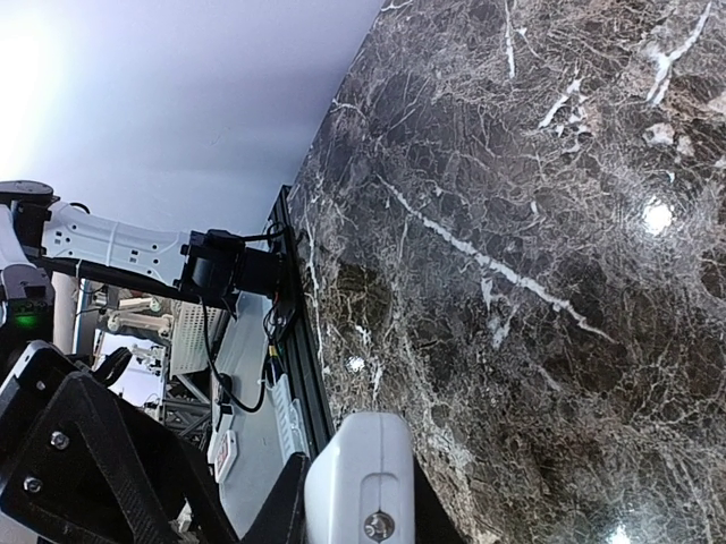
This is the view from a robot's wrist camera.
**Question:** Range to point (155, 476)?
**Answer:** about 143 mm

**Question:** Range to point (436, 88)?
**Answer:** about 313 mm

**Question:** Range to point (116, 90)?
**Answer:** about 498 mm

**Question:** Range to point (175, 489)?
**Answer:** about 139 mm

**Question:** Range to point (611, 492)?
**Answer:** about 121 mm

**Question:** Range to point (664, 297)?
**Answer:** about 125 mm

